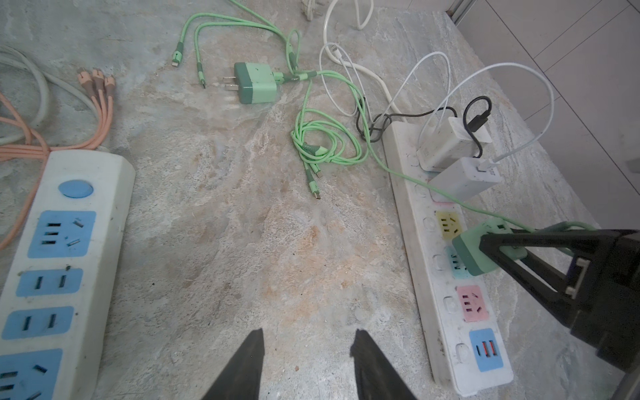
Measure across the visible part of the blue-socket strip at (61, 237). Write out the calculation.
Actual size ≈ 3.4 cm
Opposite edges: (61, 257), (62, 210)
Size in the image = sqrt((62 - 61)^2 + (257 - 210)^2) = 47 px
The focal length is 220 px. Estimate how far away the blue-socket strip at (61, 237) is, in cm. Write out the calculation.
Depth = focal length * actual size / size in the image = 220 * 3.4 / 47 = 15.9 cm
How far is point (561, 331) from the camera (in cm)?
31.0
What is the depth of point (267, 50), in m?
0.338
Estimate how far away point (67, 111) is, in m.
0.227
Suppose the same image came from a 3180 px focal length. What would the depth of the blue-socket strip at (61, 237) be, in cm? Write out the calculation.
Depth = focal length * actual size / size in the image = 3180 * 3.4 / 47 = 230.0 cm
